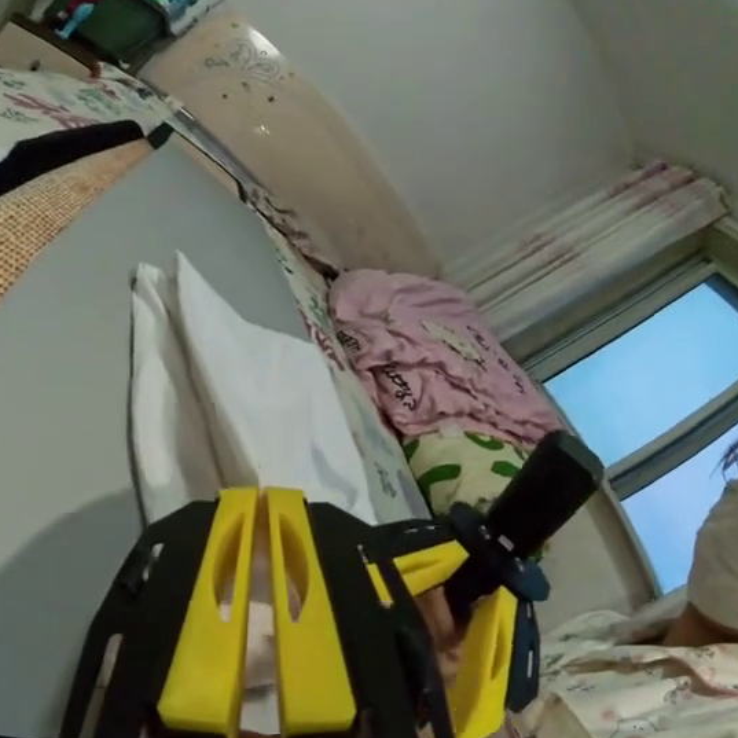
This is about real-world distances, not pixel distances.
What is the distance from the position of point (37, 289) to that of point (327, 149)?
2.585 meters

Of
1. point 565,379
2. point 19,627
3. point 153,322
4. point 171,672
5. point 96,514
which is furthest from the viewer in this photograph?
point 565,379

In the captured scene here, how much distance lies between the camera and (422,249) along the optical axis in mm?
3127

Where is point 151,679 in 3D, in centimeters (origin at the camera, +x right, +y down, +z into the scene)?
(-3.6, 5.3, 4.4)

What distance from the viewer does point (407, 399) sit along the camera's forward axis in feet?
4.244

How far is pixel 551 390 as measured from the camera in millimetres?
2542

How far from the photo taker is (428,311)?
5.968 ft

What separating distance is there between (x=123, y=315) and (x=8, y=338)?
0.462 feet

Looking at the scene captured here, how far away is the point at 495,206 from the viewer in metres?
3.000

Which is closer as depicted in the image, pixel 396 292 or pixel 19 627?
pixel 19 627

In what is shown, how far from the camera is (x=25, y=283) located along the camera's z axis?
24.4 centimetres

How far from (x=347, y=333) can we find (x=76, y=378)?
122.6cm

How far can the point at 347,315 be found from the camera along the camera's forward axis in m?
1.573

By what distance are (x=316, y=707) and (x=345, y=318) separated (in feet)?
5.023

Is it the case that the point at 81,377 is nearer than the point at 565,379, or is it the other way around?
the point at 81,377

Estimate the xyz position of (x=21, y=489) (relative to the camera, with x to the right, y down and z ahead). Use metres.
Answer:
(-0.188, 0.055, 0.145)

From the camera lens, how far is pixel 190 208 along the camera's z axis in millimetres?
842

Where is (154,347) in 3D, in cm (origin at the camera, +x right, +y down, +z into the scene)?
(-20.3, -3.0, 34.0)

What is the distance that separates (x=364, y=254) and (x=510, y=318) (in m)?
1.185

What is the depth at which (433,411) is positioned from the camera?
1.295m

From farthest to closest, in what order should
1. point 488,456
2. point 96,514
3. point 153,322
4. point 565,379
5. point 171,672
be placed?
point 565,379
point 488,456
point 153,322
point 96,514
point 171,672

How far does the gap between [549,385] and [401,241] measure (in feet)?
4.832

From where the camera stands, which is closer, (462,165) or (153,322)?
(153,322)
